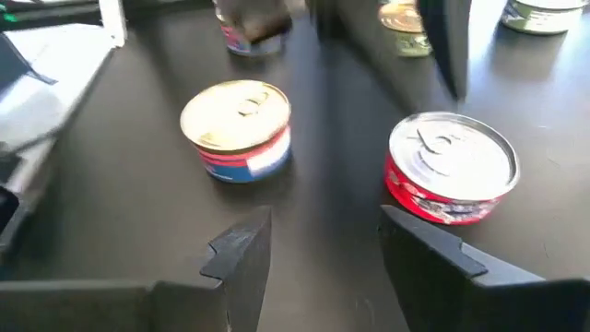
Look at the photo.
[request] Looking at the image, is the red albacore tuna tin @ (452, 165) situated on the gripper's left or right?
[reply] Right.
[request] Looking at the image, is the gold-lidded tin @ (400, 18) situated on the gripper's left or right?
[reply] Right.
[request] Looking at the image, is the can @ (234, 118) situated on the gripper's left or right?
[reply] Left.
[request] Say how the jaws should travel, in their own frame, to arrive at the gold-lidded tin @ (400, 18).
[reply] Right by 0.110 m, then up by 0.099 m, then forward by 0.309 m.
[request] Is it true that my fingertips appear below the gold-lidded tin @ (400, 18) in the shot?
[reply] Yes.
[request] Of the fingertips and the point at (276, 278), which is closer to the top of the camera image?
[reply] The fingertips.
